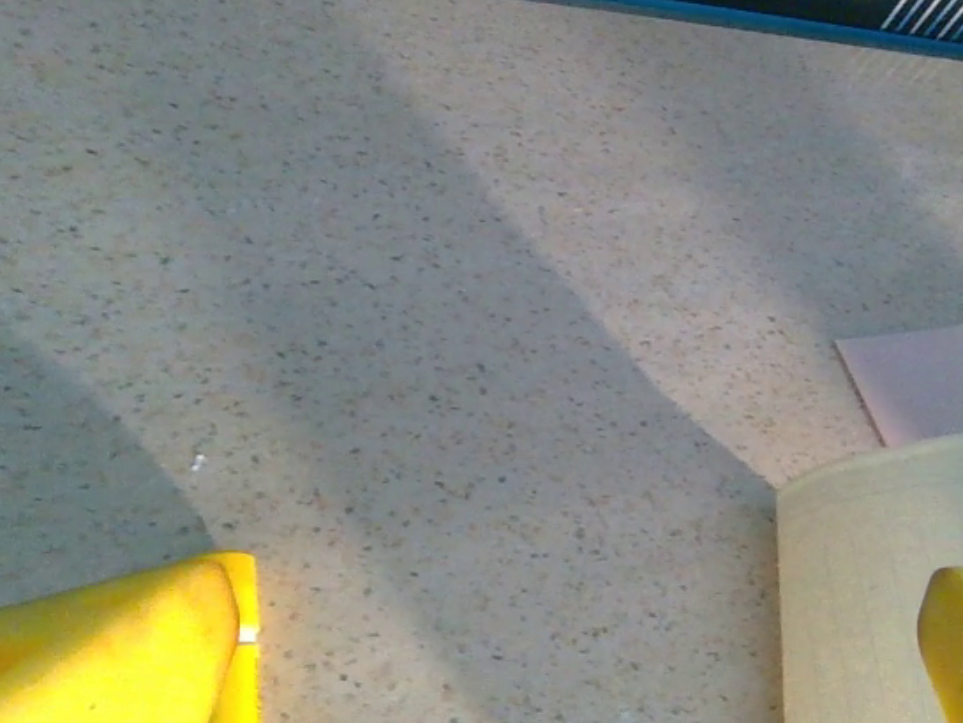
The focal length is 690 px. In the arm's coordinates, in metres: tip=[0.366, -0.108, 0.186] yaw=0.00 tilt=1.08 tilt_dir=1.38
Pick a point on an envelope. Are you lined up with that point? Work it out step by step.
Envelope: at (962, 380)
Going straight down, the gripper lands at: (404, 712)
Error right in the image: about 0.302 m
Error up in the image: about 0.185 m
Image right, in the arm's axes = (cos(yaw), sin(yaw)) = (cos(0.00), sin(0.00)) = (1.000, 0.000)
Image up, in the arm's axes = (-sin(yaw), cos(yaw)) = (0.000, 1.000)
Move = error right * image right + error up * image up = 0.302 * (1.000, 0.000) + 0.185 * (0.000, 1.000) = (0.302, 0.185) m
New position = tip + move = (0.366, -0.108) + (0.302, 0.185) = (0.668, 0.077) m
Length of the move = sqrt(0.302^2 + 0.185^2) = 0.354 m
Lined up (within 0.02 m)? 0.354 >= 0.02, so no
